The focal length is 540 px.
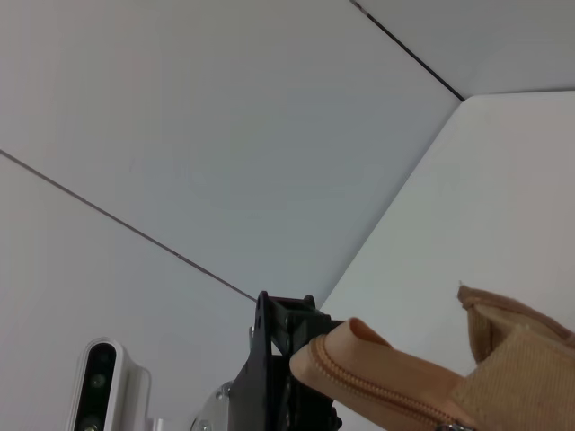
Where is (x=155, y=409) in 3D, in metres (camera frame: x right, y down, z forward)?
(-0.188, 0.264, 0.750)

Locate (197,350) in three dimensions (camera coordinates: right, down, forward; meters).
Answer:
(-0.132, 0.184, 0.749)

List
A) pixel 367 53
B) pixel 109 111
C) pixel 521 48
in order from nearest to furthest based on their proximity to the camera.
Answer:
pixel 521 48 → pixel 109 111 → pixel 367 53

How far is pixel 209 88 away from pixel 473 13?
1.043 ft

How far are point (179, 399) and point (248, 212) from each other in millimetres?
276

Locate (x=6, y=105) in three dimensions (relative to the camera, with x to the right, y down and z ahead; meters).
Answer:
(-0.326, -0.127, 0.624)

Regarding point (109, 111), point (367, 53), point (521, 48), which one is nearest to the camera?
point (521, 48)

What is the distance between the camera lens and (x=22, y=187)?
0.646 m

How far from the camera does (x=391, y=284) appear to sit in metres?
0.656

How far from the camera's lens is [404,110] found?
76.4 cm

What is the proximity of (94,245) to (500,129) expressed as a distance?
51.3 centimetres

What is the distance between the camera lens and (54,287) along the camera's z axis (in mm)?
680

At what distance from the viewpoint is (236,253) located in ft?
2.422

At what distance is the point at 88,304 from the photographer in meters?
0.695

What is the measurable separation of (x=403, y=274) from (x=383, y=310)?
0.161 ft

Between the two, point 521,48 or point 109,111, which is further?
point 109,111

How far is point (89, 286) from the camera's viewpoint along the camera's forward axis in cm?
69.1

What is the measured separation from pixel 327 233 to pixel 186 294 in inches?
8.32

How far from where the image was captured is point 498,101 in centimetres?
68.8

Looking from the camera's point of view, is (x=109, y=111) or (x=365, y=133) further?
(x=365, y=133)

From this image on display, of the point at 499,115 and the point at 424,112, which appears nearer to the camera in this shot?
the point at 499,115

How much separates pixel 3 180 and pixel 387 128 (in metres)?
0.492

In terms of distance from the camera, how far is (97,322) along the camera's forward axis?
703 mm
